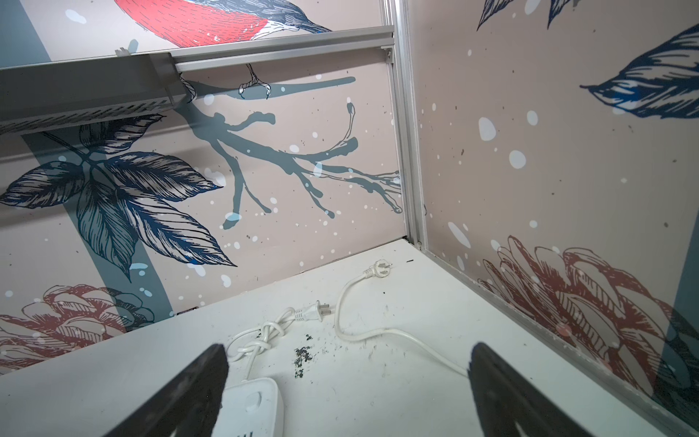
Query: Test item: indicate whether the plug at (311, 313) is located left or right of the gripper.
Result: Left
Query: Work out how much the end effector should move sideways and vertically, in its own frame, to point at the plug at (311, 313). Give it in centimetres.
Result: Left: 5.5 centimetres, then down: 22.2 centimetres
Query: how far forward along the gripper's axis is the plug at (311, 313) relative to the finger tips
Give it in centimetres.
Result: About 22.4 centimetres
